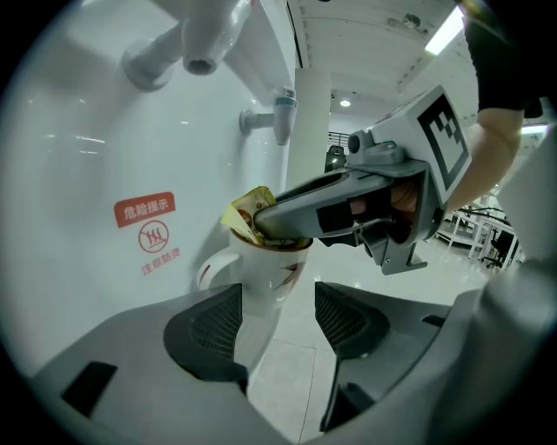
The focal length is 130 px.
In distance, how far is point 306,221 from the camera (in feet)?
0.357

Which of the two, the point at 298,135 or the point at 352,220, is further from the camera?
the point at 298,135

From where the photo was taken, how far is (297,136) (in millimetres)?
1165

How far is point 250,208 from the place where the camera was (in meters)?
0.123

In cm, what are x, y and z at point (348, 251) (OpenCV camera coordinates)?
(78.4, 34.1, 136.2)

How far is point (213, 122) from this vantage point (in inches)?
3.29

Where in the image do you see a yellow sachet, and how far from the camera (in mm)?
(247, 209), 122 mm

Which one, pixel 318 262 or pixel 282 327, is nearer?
pixel 282 327

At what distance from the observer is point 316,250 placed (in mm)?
1314

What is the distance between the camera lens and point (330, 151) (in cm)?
275.1

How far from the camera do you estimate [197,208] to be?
9.1cm

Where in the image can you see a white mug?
(265, 278)

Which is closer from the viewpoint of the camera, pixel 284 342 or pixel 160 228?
pixel 160 228

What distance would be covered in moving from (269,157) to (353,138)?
4.95 inches

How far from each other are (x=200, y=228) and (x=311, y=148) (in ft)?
4.400

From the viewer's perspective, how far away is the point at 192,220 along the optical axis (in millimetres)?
89

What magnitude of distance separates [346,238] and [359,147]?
0.106 m

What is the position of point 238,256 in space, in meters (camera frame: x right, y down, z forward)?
(-0.030, 0.027, 0.094)

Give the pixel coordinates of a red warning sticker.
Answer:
[150,225]

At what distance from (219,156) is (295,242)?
0.103 metres
